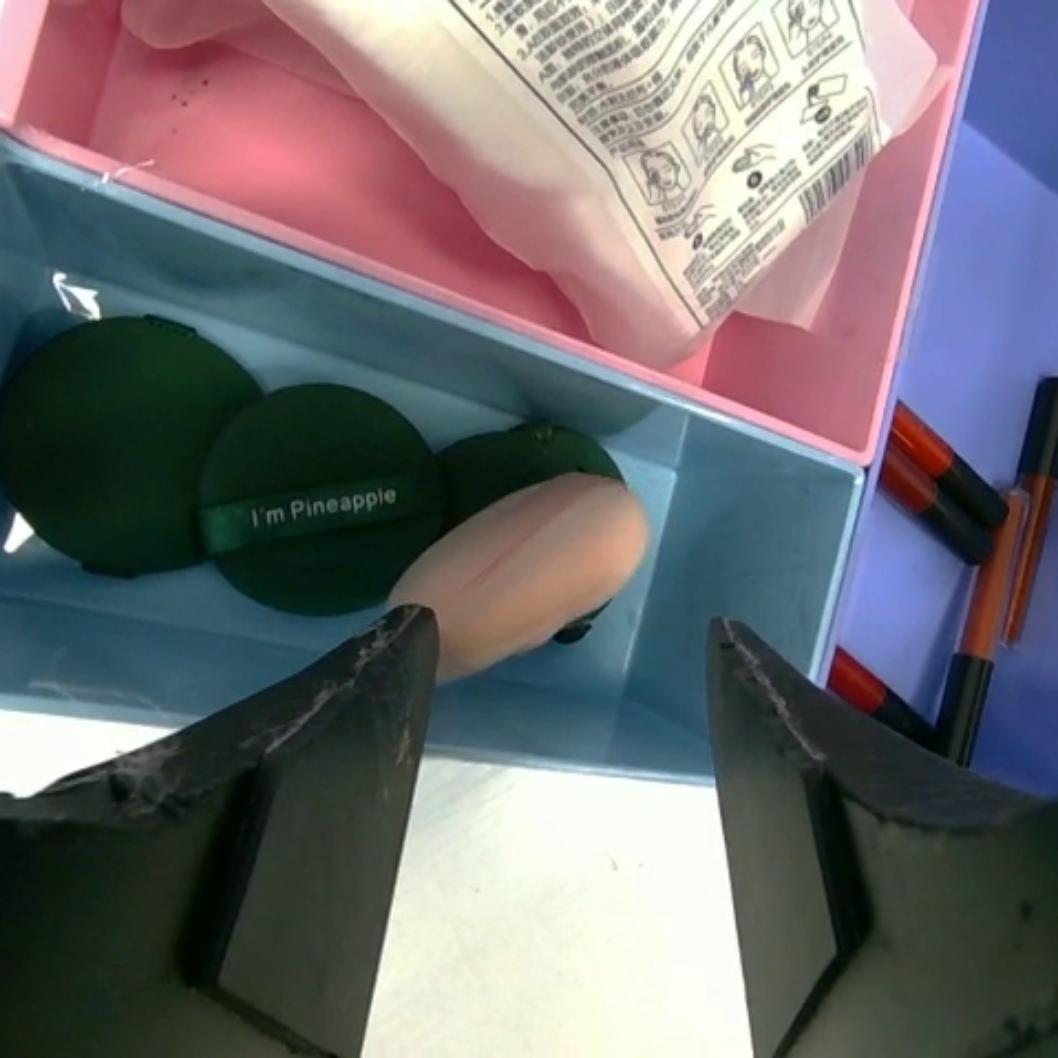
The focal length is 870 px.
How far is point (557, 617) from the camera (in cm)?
16.2
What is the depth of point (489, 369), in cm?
17.5
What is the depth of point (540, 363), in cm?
15.7
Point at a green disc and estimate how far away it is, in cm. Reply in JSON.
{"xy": [107, 422], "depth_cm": 17.0}
